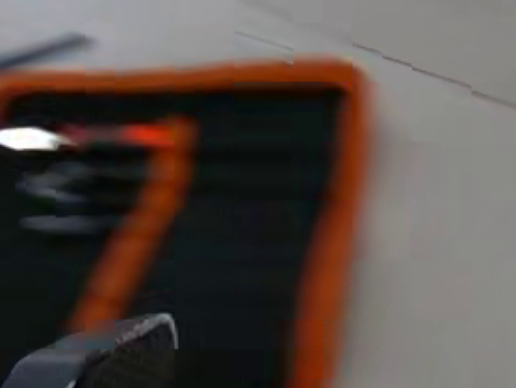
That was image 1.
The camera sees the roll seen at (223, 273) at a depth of 0.226 meters.
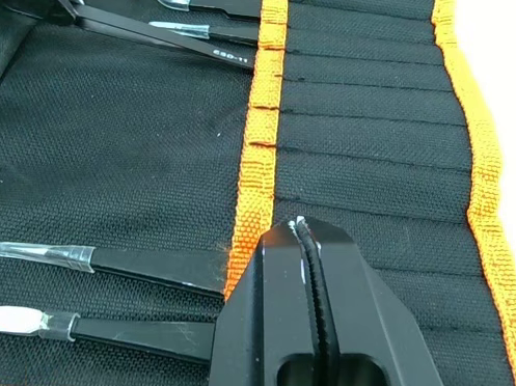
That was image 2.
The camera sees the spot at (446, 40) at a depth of 0.150 meters.
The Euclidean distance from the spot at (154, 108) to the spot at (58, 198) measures 0.040 meters.
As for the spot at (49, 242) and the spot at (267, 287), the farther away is the spot at (49, 242).
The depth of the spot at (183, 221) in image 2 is 0.107 meters.
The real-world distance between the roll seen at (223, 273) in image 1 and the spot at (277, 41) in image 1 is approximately 0.172 meters.
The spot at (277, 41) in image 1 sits 0.367 meters from the camera.
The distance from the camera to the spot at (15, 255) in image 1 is 0.254 meters.
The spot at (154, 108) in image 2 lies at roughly 0.131 meters from the camera.
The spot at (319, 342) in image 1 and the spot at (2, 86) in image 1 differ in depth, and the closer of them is the spot at (319, 342) in image 1.
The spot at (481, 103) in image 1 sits 0.294 meters from the camera.
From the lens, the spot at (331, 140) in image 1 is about 0.277 meters away.
